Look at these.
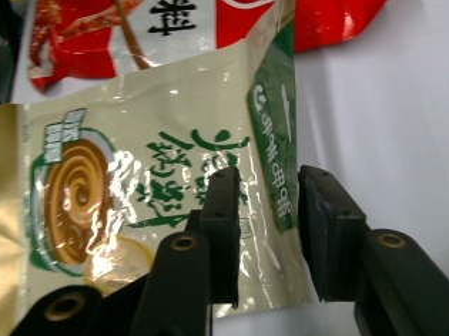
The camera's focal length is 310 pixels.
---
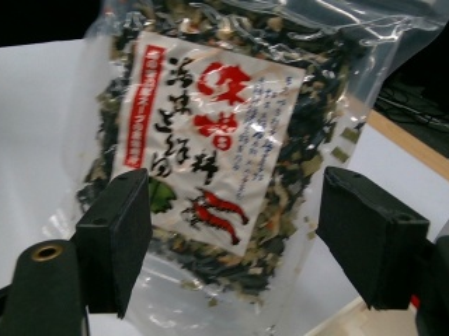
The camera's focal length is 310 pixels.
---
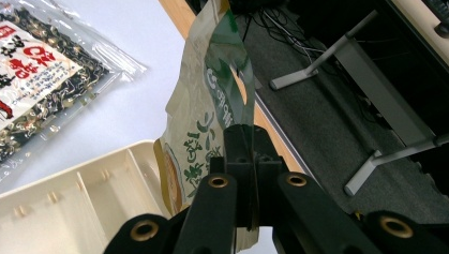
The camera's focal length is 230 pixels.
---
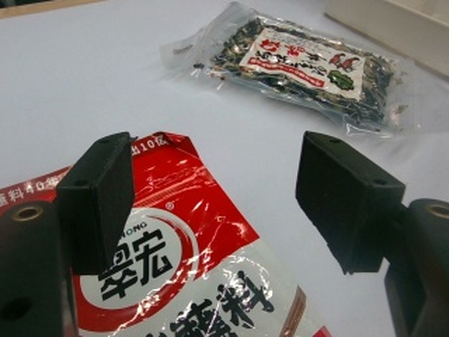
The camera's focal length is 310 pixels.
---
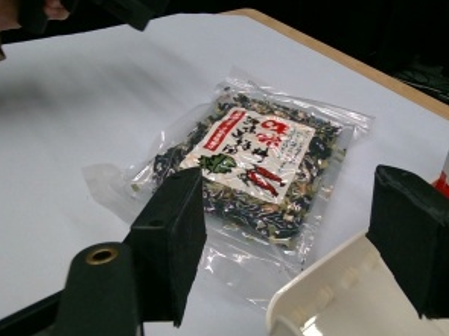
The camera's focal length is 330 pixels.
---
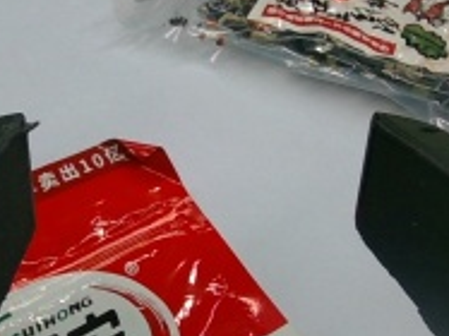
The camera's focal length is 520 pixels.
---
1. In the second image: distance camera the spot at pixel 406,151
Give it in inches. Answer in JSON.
{"answer_in": 16.0}
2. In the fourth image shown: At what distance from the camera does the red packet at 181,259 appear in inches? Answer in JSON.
{"answer_in": 7.0}
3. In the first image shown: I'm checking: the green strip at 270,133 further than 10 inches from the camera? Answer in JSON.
{"answer": false}
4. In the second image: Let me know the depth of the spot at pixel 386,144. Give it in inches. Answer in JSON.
{"answer_in": 16.2}
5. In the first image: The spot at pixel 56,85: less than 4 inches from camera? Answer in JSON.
{"answer": false}
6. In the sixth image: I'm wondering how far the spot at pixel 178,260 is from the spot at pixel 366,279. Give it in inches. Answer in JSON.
{"answer_in": 3.0}
